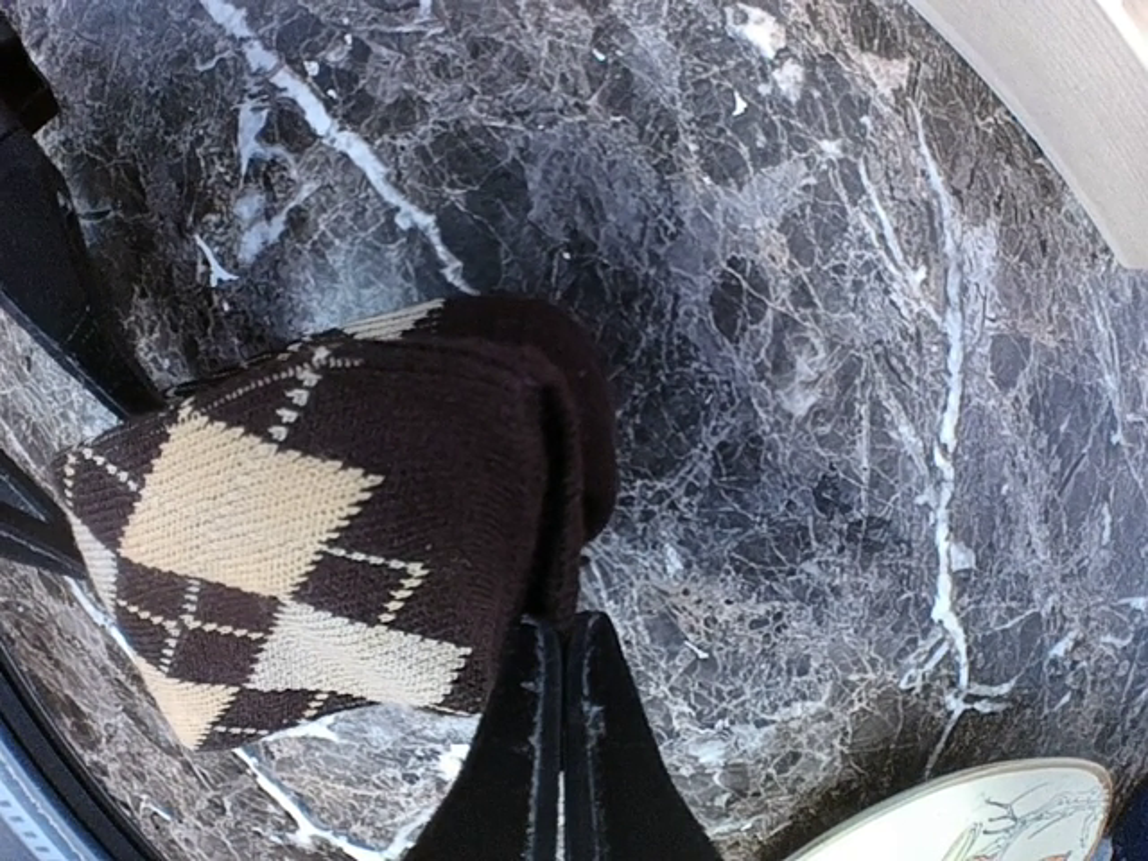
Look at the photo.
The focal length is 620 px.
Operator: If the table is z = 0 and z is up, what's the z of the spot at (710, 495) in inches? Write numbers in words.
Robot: zero inches
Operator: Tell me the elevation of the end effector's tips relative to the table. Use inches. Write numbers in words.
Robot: three inches
